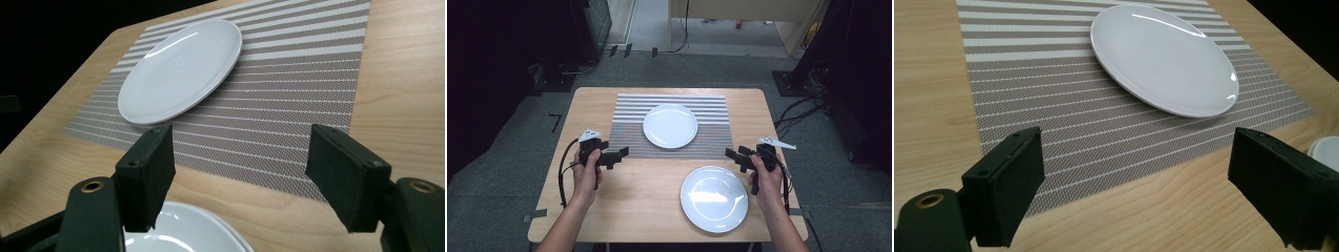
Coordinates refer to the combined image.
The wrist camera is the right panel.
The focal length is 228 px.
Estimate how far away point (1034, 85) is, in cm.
21.4
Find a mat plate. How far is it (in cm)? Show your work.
Location: (1164, 58)
Edge pixels: (1094, 19), (1234, 103)
Apparent size = sqrt((1234 - 1094)**2 + (103 - 19)**2) = 163 px
Real size ~ 19.7 cm
Distance = focal length * real size / apparent size = 228 * 19.7 / 163 = 27.6 cm
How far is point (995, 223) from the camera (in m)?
0.064
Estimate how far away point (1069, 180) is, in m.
0.174
